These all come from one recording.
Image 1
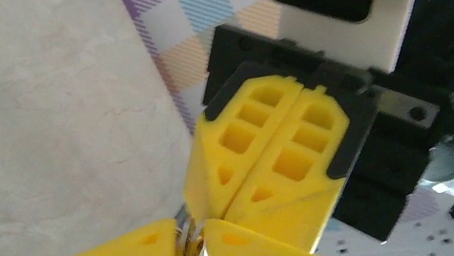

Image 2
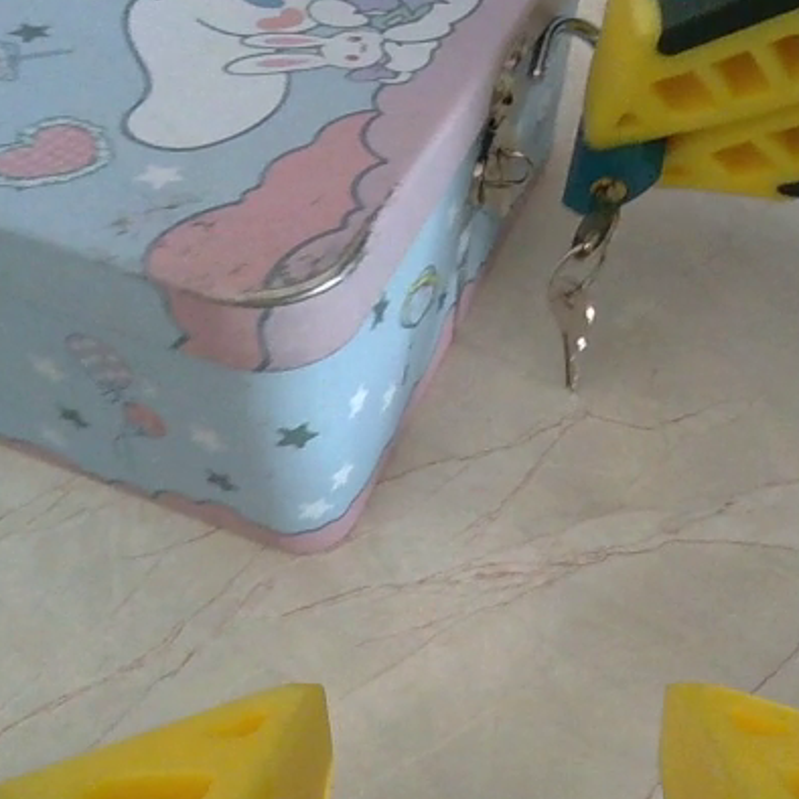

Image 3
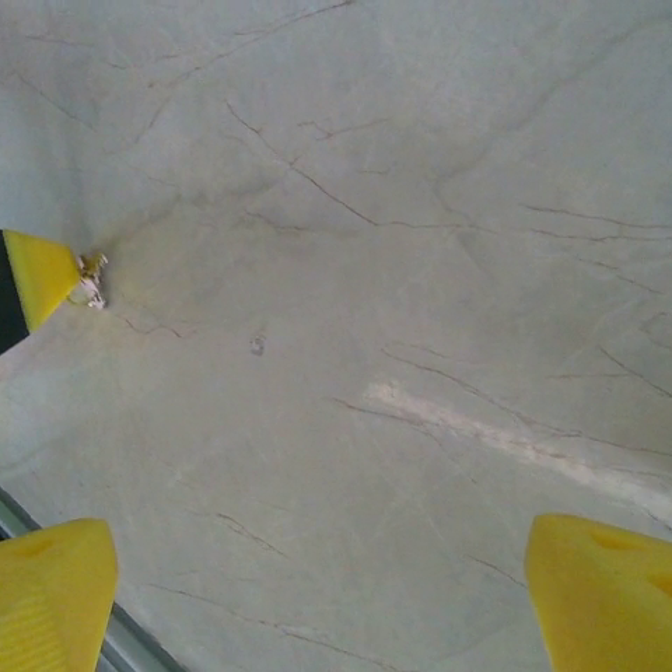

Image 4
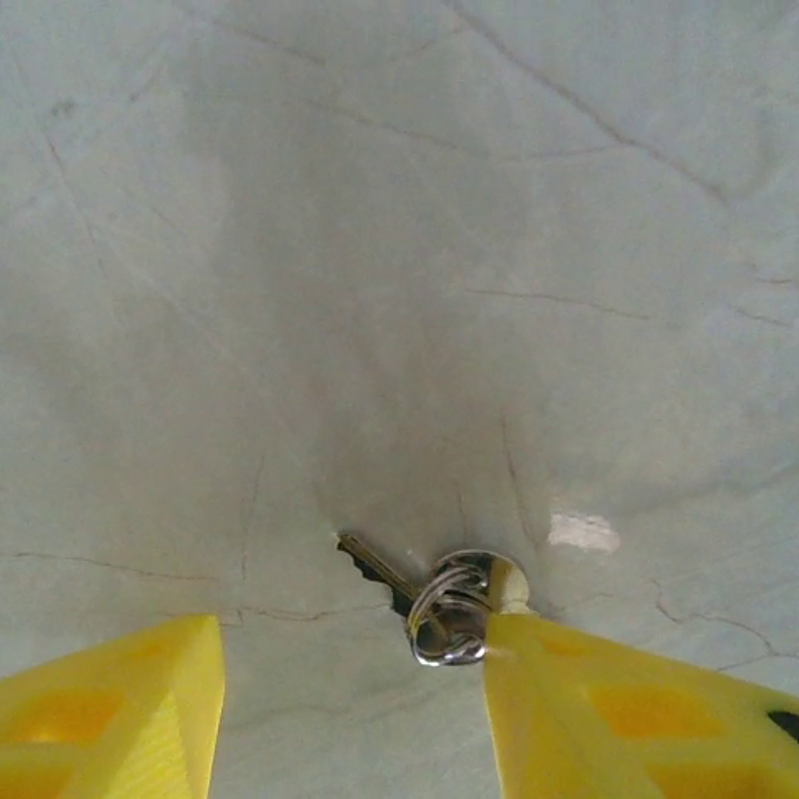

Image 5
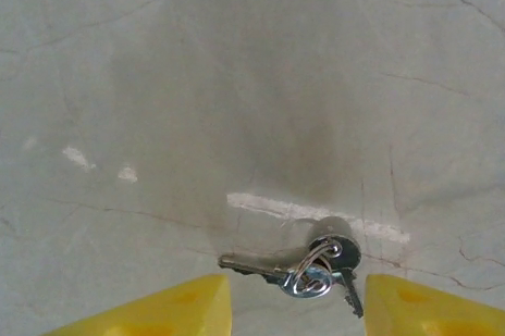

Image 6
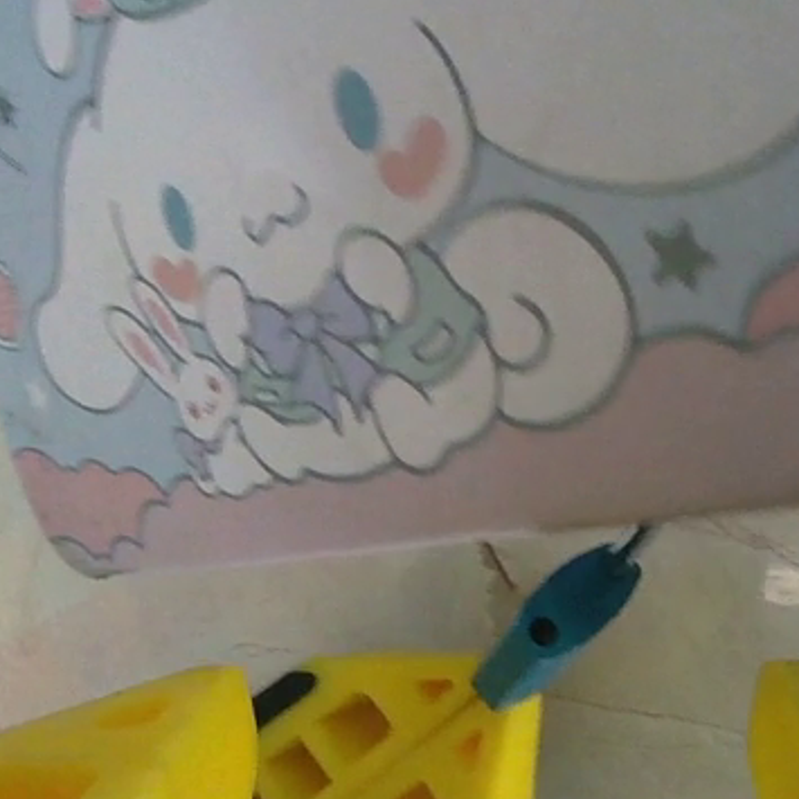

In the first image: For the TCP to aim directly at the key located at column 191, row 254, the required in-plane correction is 0.000 metres right and 0.004 metres down.
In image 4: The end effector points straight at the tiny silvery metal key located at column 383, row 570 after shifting 0.004 metres right and 0.008 metres up.
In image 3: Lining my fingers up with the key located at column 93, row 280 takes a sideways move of 0.088 metres left.
